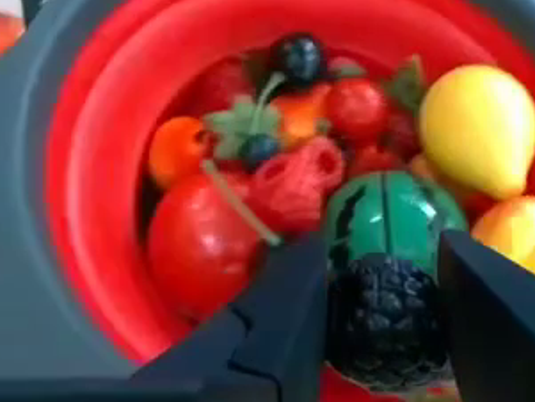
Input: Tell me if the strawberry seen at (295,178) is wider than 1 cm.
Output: yes
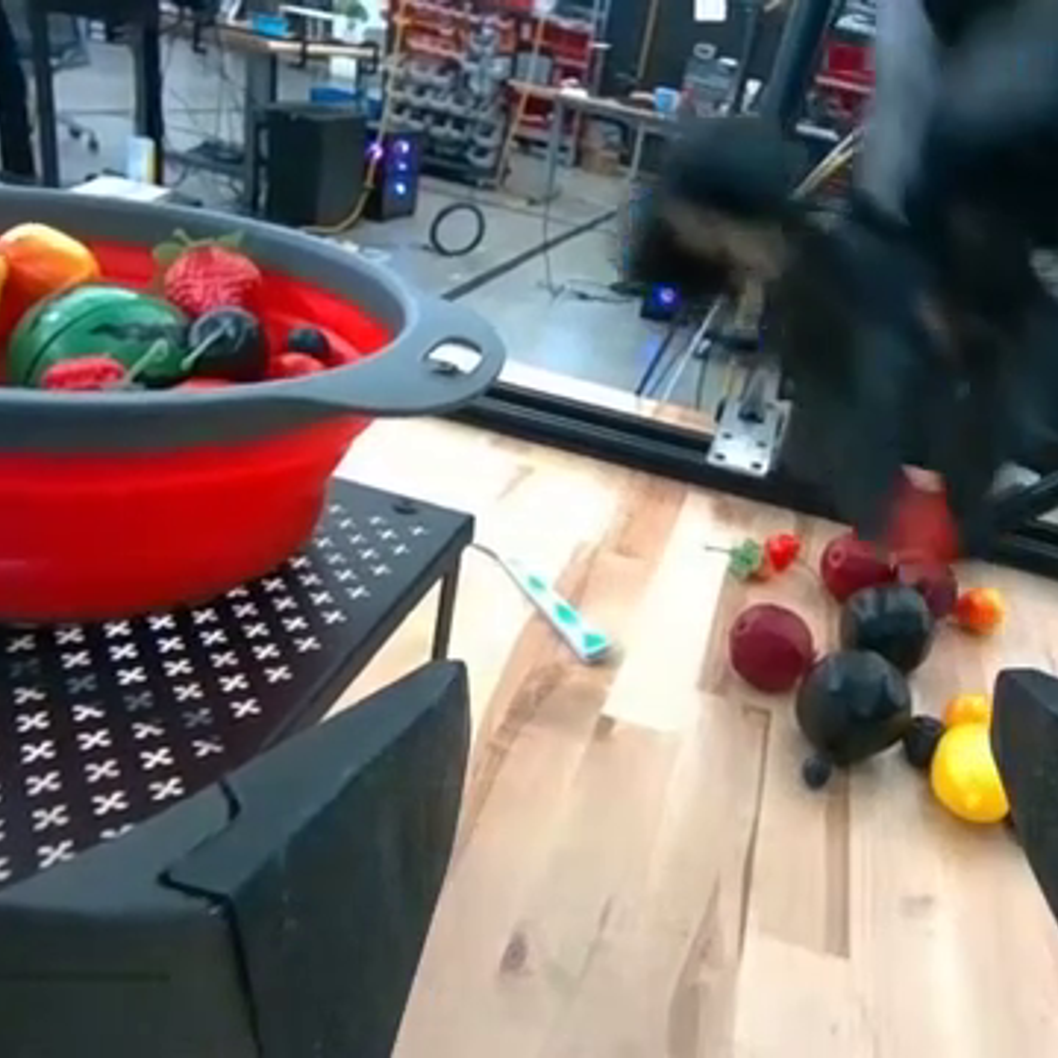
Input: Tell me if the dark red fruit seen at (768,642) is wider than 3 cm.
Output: yes
